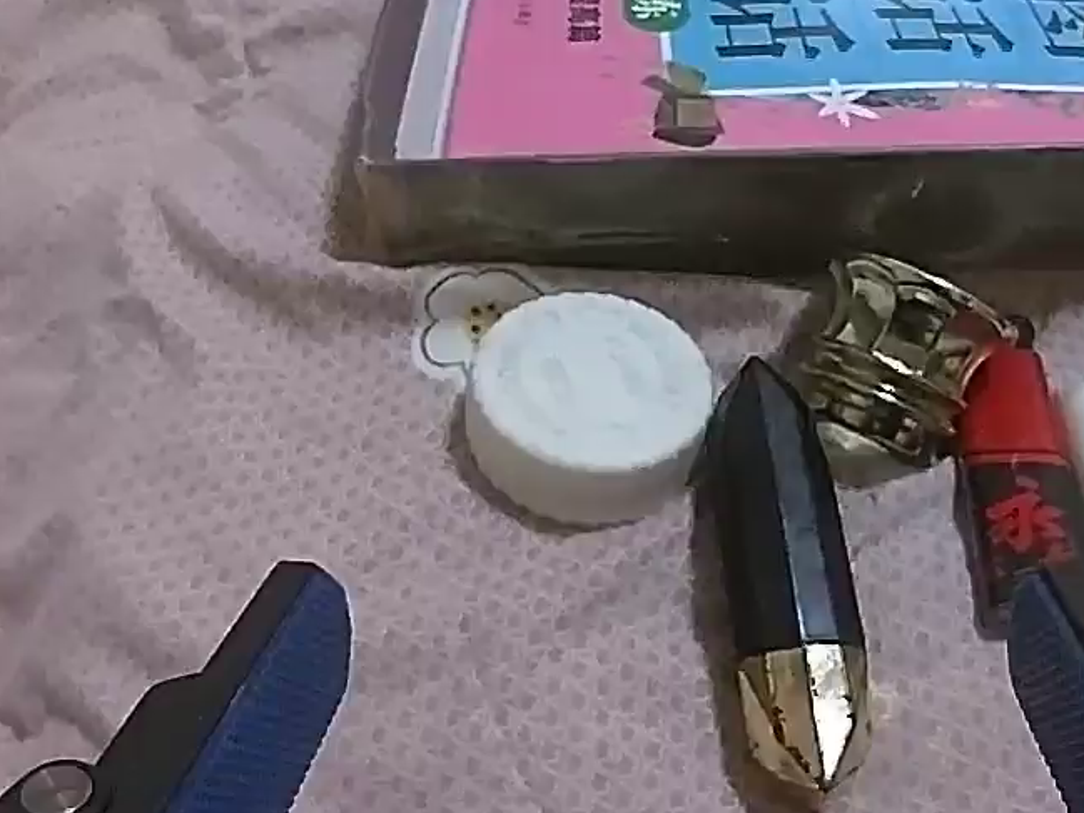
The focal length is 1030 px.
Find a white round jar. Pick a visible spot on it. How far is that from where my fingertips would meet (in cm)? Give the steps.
Where the fingertips would meet: pixel (687, 570), depth: about 13.1 cm
White round jar: pixel (590, 403), depth: about 20.2 cm
Ahead = object depth - fingertip depth = 20.2 - 13.1 = 7.1 cm
Right of the fingertips: about -1.9 cm
Down from the fingertips: about -1.5 cm
Distance = sqrt(ahead^2 + right^2 + down^2) = sqrt(7.1^2 + (-1.9)^2 + (-1.5)^2) = 7.5 cm
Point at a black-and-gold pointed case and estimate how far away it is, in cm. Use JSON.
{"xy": [785, 586], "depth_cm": 17.9}
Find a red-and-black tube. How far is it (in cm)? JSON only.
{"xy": [1011, 478], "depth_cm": 20.5}
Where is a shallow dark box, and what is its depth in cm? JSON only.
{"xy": [874, 206], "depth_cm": 22.8}
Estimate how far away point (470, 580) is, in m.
0.190
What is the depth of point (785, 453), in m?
0.197
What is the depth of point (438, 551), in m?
0.192
